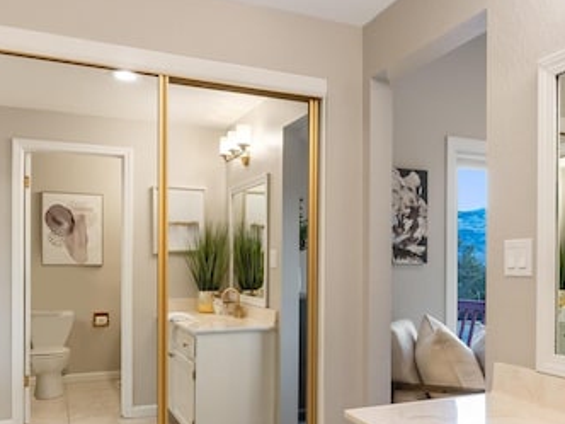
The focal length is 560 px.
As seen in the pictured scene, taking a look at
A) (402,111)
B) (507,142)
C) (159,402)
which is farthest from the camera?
(402,111)

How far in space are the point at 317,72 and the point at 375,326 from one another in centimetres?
127

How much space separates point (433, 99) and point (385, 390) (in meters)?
2.04

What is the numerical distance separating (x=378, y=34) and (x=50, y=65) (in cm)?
146

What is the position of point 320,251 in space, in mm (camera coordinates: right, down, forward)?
(195, 199, 2753)

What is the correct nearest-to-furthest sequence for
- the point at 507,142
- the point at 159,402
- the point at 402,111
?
the point at 507,142 → the point at 159,402 → the point at 402,111

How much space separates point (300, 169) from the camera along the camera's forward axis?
2820mm

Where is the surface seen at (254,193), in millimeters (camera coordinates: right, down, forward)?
(-129, -82, 2752)

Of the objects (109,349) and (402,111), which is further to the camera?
(402,111)

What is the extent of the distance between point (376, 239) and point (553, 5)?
1.30 m

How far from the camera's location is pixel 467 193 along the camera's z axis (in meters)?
3.90

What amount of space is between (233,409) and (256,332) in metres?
0.40

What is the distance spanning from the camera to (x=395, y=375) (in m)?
2.97

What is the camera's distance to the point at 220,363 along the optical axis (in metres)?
2.74

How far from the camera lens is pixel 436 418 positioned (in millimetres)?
1520

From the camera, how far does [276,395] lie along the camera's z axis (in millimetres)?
2782

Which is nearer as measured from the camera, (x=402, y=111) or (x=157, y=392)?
(x=157, y=392)

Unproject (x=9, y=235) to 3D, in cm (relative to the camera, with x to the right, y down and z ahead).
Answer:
(-112, 11, 240)

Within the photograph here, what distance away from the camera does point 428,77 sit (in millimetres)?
3790

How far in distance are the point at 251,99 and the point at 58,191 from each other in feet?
3.14

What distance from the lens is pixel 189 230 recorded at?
259 cm

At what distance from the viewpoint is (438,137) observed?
3782mm

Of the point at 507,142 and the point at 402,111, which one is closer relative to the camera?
the point at 507,142
